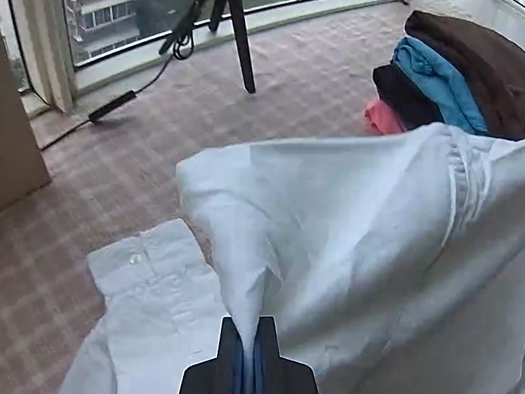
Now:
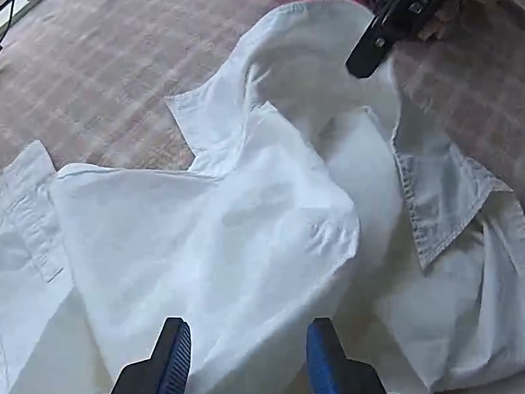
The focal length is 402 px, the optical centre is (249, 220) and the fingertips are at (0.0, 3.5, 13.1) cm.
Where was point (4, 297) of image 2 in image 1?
[143, 362]
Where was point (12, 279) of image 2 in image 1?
[155, 347]
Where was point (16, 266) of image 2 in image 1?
[160, 336]
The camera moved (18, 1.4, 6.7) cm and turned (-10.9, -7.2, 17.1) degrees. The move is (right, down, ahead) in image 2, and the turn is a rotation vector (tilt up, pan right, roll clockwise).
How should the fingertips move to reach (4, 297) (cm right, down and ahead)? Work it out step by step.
Match in image 1: (143, 362)
Lens distortion: too large to triangulate
Depth by eye ≈ 26.3 cm
Right of the camera ≈ -18.9 cm
Down from the camera ≈ 5.9 cm
Offset = (right, down, depth) − fingertips = (-18.9, 5.9, 26.3) − (0.0, 3.5, 13.1) = (-18.9, 2.4, 13.2) cm
Between the fingers? no
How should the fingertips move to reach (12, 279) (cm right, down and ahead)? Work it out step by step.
Match in image 1: (155, 347)
Lens distortion: too large to triangulate
Depth by eye ≈ 27.3 cm
Right of the camera ≈ -18.6 cm
Down from the camera ≈ 4.6 cm
Offset = (right, down, depth) − fingertips = (-18.6, 4.6, 27.3) − (0.0, 3.5, 13.1) = (-18.6, 1.1, 14.2) cm
Between the fingers? no
